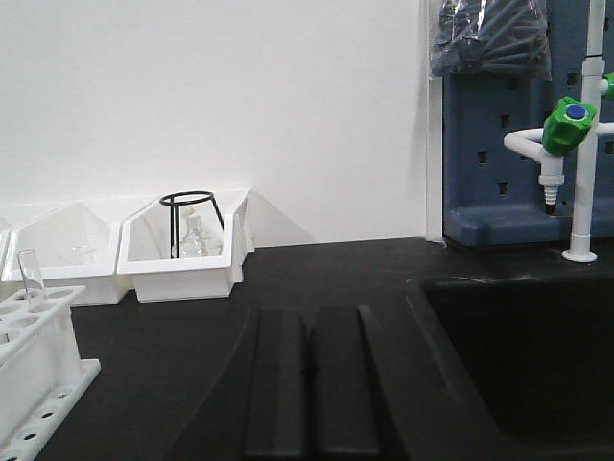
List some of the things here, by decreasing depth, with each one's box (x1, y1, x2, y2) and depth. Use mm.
1. white plastic bin: [0, 203, 62, 300]; 856 mm
2. white plastic bin: [2, 197, 152, 305]; 824 mm
3. blue pegboard: [443, 0, 614, 246]; 822 mm
4. black metal ring stand: [159, 191, 224, 258]; 742 mm
5. clear glass bottle: [179, 213, 208, 258]; 726 mm
6. white plastic bin: [117, 189, 254, 302]; 710 mm
7. clear plastic bag: [431, 0, 551, 80]; 692 mm
8. black sink: [408, 277, 614, 459]; 680 mm
9. white lab faucet: [504, 0, 614, 262]; 570 mm
10. white plastic bin: [0, 286, 101, 461]; 440 mm

